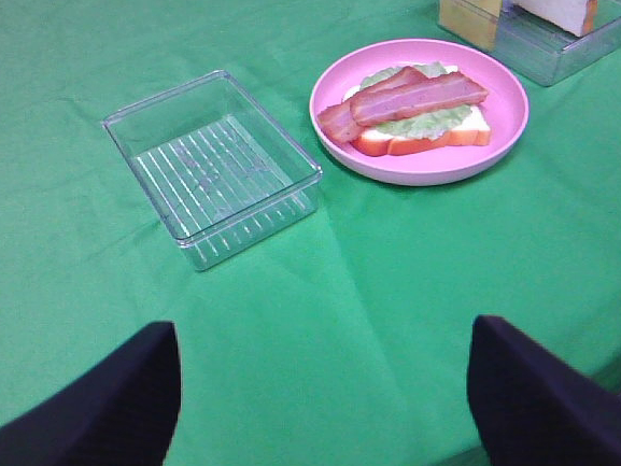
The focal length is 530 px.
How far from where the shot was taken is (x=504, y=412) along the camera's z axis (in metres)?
0.10

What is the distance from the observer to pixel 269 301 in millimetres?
423

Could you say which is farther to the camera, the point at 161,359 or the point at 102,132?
the point at 102,132

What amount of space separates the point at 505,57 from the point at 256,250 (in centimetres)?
36.6

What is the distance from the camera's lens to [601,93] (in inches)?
21.63

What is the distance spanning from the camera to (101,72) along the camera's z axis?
2.114 ft

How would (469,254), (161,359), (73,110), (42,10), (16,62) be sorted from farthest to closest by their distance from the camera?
(42,10) → (16,62) → (73,110) → (469,254) → (161,359)

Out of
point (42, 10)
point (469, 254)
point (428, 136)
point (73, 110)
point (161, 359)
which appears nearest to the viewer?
point (161, 359)

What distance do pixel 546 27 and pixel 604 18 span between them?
62 mm

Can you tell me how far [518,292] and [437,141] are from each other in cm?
16.5

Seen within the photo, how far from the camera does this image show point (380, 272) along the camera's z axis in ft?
1.41

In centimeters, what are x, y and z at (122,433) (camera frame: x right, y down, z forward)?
(-3.1, 3.3, 9.1)

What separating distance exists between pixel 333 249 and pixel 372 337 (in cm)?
8.8

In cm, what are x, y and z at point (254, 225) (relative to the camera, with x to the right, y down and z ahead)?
(-4.7, -0.6, 44.4)

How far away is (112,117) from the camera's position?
515mm

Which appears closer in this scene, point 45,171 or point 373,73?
point 45,171

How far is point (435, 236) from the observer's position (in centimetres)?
44.9

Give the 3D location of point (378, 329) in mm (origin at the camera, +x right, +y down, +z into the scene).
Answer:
(51, 73, 400)

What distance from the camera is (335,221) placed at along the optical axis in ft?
1.54

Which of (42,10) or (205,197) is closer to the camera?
(205,197)

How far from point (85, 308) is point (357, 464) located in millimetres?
244

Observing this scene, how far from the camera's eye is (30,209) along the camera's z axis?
0.51m

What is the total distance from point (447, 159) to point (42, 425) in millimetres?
464
